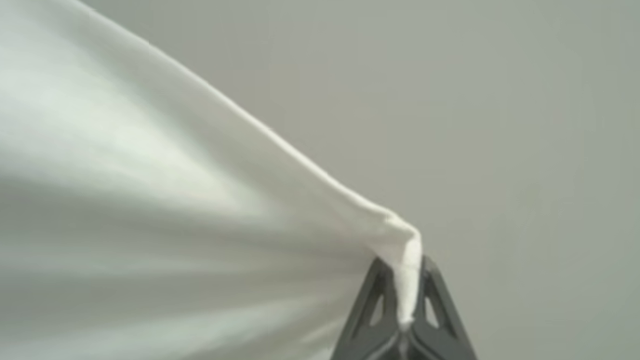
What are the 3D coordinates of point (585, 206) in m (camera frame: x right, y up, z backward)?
(0.219, -0.021, -0.353)

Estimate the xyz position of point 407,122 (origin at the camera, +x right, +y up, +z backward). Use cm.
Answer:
(7.0, 4.6, -36.6)

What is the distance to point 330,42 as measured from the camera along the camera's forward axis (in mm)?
364

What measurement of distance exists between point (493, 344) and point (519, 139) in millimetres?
190

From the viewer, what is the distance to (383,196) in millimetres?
385

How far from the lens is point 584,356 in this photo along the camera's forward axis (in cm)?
37.9

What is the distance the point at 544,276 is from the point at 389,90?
208 millimetres

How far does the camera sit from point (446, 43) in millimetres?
346

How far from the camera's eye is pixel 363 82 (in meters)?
0.366

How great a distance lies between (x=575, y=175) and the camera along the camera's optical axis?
349 mm

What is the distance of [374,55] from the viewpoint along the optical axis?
0.359 metres

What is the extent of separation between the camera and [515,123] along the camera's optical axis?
348 millimetres

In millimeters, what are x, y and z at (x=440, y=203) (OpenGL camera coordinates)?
(101, -19, -376)

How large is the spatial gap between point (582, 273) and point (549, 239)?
44mm

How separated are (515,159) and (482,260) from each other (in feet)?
0.299

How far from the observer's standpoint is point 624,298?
0.363m

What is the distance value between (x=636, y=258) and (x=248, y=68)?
1.182ft

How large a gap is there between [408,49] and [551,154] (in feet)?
0.459
